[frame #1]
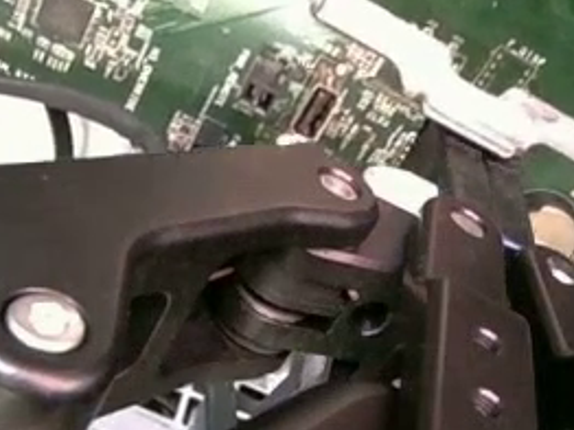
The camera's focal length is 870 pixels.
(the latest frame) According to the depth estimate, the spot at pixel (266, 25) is 0.196 m from the camera.
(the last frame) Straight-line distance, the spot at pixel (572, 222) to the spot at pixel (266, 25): 0.087 m.
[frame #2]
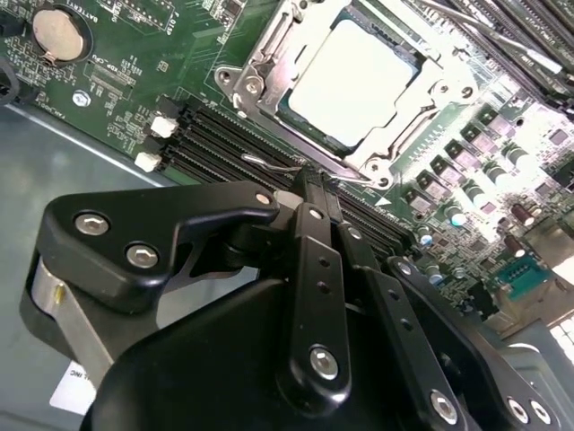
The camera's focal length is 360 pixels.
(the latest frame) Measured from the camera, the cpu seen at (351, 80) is 0.150 m away.
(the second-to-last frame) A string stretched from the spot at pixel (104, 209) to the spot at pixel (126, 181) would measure 0.007 m.
